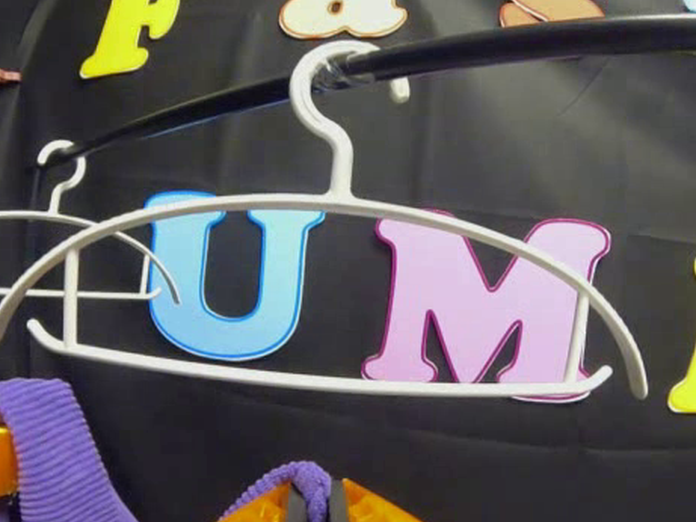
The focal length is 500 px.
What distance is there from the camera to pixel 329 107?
78.2 centimetres

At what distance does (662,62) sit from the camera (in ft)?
2.19

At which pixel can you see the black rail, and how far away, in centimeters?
(630, 38), 15.0 centimeters

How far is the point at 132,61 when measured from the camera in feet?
2.75

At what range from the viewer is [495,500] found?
2.303ft

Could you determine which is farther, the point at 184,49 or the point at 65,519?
the point at 184,49

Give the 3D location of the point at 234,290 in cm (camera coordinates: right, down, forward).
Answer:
(-19.3, 5.8, 80.9)

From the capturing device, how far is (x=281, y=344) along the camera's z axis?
78.8 centimetres

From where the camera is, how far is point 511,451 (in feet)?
2.30

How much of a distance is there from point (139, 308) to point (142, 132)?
0.57 meters

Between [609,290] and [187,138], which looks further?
[187,138]

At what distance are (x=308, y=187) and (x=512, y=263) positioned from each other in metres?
0.35

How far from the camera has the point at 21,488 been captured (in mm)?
108

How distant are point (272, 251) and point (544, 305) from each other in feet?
1.47

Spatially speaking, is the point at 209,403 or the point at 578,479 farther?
the point at 209,403

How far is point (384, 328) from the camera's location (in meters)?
0.76

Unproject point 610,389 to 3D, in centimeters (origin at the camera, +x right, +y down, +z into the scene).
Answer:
(42.6, 23.3, 67.2)

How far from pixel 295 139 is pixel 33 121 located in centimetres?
59.0
